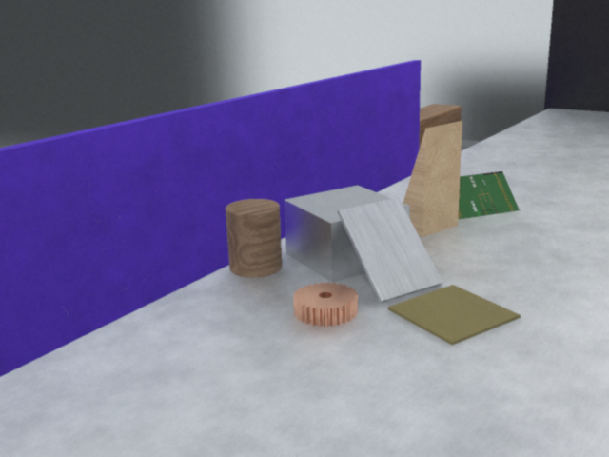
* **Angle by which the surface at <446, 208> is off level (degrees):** 90
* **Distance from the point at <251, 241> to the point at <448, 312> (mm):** 216
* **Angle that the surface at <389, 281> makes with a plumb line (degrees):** 46
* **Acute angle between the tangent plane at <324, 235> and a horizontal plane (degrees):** 90
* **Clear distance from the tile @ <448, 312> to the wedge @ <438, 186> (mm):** 147
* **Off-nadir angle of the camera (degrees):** 71
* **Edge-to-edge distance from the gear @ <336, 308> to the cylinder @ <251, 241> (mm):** 78
